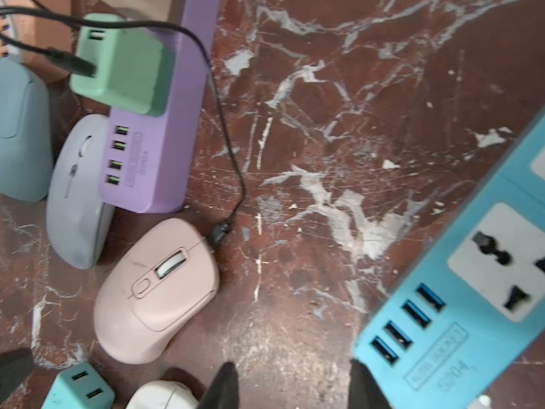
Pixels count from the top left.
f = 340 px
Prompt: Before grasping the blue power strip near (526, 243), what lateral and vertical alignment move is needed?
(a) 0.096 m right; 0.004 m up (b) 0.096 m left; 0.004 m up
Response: a

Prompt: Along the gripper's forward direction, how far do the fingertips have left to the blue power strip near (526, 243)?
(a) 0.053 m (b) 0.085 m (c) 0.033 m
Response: a

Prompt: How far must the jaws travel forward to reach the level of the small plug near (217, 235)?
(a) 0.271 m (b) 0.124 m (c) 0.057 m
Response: b

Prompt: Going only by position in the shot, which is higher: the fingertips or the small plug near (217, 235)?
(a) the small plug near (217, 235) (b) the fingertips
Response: a

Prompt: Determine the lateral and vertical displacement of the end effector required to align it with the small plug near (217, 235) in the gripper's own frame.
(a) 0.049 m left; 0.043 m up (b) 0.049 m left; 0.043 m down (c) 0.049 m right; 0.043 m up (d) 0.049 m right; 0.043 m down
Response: b

